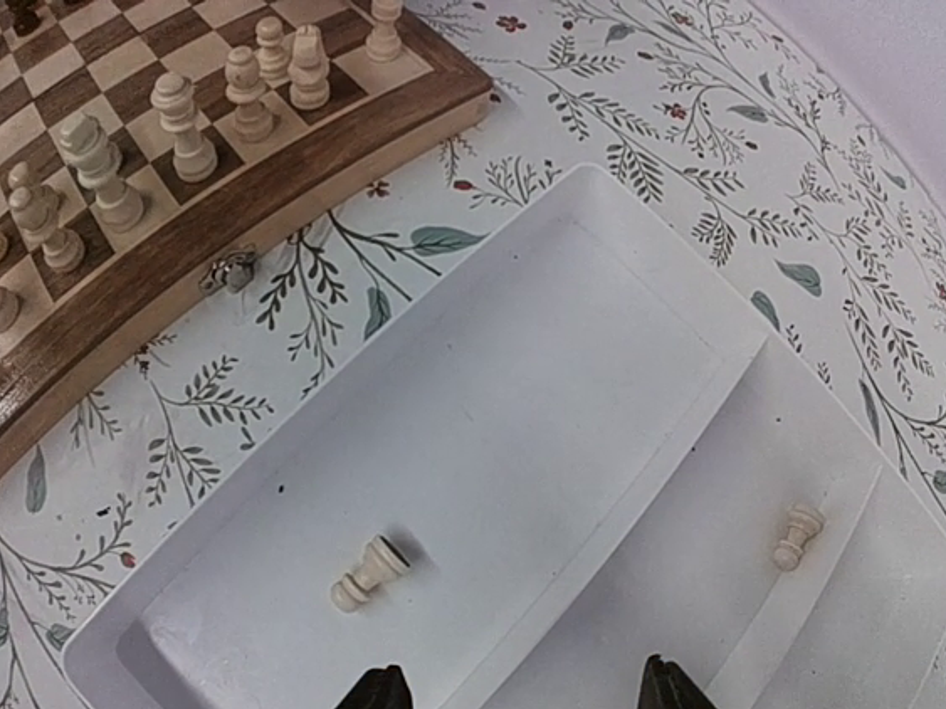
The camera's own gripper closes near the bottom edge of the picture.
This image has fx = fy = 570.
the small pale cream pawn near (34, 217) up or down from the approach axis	up
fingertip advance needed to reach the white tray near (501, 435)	12.3 centimeters
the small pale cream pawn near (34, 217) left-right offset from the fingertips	15.9 centimeters to the left
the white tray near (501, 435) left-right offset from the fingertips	0.5 centimeters to the left
